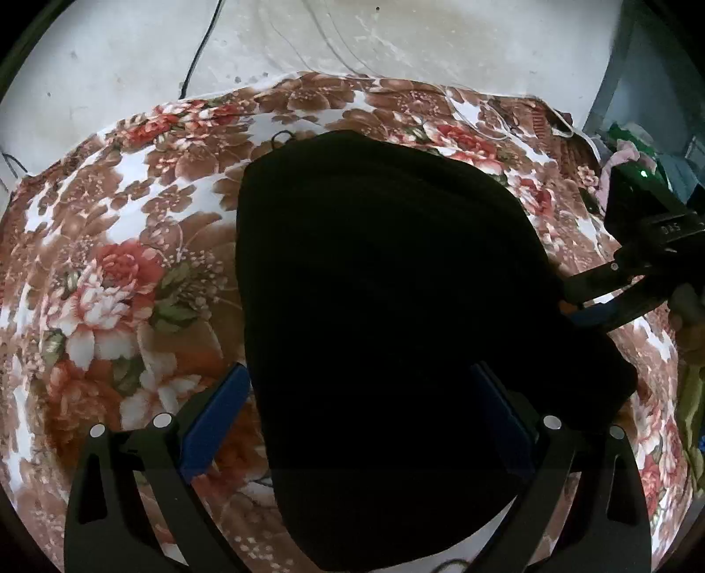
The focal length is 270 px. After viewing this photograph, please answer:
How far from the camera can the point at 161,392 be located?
0.164 m

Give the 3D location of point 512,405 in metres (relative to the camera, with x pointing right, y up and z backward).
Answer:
(0.055, -0.040, -0.077)

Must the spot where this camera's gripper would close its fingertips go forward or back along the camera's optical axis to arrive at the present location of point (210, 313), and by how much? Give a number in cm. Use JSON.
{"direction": "forward", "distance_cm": 8.3}

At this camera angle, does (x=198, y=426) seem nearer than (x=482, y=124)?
Yes

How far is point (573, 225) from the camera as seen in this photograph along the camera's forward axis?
40.4 centimetres

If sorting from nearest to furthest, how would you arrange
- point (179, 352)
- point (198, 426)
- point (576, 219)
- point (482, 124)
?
point (198, 426) < point (179, 352) < point (576, 219) < point (482, 124)

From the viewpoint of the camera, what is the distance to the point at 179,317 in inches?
8.09

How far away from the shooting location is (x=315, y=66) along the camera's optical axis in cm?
45.6

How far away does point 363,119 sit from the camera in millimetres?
440

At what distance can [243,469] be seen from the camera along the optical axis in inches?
5.72

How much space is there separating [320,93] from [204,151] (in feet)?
0.876

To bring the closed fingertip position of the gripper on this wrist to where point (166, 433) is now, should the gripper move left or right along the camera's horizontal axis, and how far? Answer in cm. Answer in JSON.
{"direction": "left", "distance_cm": 5.6}

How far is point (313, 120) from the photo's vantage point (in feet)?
1.391

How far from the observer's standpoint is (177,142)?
358 millimetres

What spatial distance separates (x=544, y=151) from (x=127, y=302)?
2.994 ft

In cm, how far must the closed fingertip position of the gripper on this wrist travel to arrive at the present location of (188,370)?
14.6

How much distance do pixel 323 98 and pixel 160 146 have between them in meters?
0.336

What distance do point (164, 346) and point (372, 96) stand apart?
57.2 centimetres

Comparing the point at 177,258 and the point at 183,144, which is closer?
the point at 177,258

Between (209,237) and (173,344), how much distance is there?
0.132 metres

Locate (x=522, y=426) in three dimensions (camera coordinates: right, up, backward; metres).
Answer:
(0.053, -0.043, -0.066)

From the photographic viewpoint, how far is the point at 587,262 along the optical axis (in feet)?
1.146

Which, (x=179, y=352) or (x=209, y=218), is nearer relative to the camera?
(x=179, y=352)

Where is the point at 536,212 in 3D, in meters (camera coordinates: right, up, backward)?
(0.326, 0.142, -0.396)

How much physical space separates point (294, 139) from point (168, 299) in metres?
0.312

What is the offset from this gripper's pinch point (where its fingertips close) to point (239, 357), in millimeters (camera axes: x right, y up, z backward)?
(-93, -17, -66)

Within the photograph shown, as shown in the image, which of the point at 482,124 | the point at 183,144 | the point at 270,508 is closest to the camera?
the point at 270,508
